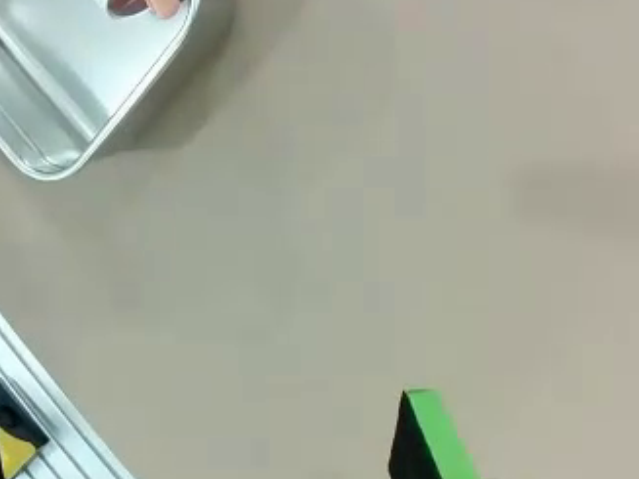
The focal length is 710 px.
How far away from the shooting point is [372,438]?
1.115 feet

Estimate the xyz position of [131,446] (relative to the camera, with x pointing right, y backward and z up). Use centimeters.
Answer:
(-10.4, -38.3, -11.9)

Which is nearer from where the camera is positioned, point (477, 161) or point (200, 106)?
point (477, 161)

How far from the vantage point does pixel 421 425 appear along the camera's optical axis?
0.13 metres

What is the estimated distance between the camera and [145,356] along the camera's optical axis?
36.8cm

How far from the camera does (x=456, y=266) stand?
0.31m

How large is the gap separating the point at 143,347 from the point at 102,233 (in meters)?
0.06

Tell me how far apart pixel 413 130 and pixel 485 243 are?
0.192ft

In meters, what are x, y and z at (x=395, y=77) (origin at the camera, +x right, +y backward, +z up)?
(0.034, -0.305, 0.070)

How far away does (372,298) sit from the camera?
1.071 feet

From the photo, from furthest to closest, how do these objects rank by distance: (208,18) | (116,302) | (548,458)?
(116,302), (548,458), (208,18)

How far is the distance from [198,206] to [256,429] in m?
0.12

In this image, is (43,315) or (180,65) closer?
(180,65)

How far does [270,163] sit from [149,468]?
0.621 feet

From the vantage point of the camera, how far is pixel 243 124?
0.33 meters

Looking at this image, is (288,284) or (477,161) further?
(288,284)

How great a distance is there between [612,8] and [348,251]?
0.525 ft

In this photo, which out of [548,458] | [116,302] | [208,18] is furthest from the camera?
[116,302]

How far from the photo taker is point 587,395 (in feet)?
1.00

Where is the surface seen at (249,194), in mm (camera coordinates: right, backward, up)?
(-33, -334, 21)

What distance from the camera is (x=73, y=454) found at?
58.9 centimetres

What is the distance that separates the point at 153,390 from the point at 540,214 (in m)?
0.22

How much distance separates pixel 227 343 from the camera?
0.35 m
